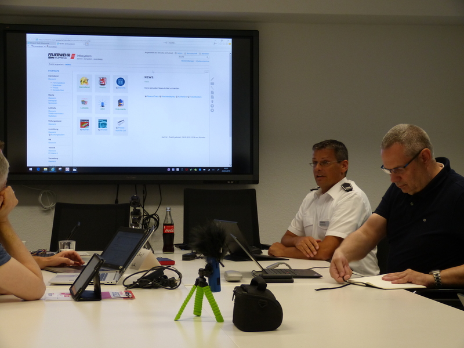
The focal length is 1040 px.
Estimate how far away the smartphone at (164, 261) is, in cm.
481.0
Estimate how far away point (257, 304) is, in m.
2.810
